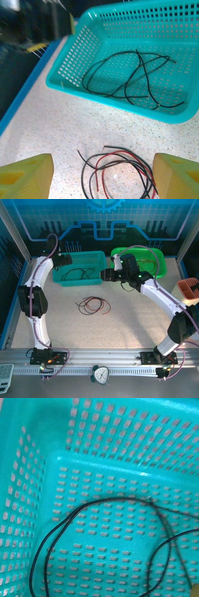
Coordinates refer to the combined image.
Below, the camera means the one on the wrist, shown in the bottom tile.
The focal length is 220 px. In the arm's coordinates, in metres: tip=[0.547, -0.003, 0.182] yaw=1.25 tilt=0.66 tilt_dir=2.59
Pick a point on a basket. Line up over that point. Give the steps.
Basket: at (17, 521)
Where the gripper would land: (62, 566)
Gap right in the picture ≈ -0.045 m
Gap up in the picture ≈ 0.045 m
Picture right, in the arm's axes = (cos(yaw), sin(yaw)) = (cos(1.25), sin(1.25)) = (0.315, 0.949)
Picture up, in the arm's axes = (-sin(yaw), cos(yaw)) = (-0.949, 0.315)
Move = gap right × picture right + gap up × picture up = -0.045 × (0.315, 0.949) + 0.045 × (-0.949, 0.315) = (-0.057, -0.029) m
Target = tip + move = (0.547, -0.003) + (-0.057, -0.029) = (0.490, -0.032) m
Length of the move = √((-0.057)² + (-0.029)²) = 0.064 m
Lined up before moving (within 0.02 m)? 0.064 ≥ 0.02, so no
